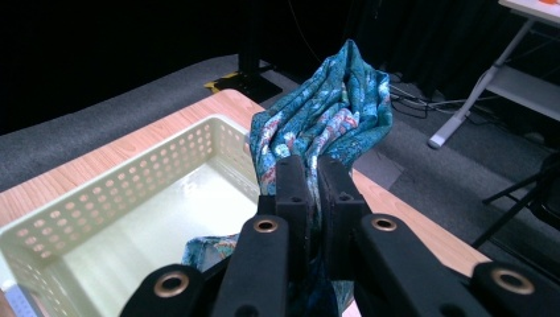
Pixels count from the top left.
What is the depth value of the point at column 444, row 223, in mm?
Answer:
1249 millimeters
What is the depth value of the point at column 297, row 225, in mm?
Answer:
77 millimeters
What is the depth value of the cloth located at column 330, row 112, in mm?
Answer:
143 millimeters
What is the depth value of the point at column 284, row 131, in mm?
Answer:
135 millimeters
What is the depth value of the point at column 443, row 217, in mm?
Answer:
1273 millimeters
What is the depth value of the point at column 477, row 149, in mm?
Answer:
1630 millimeters
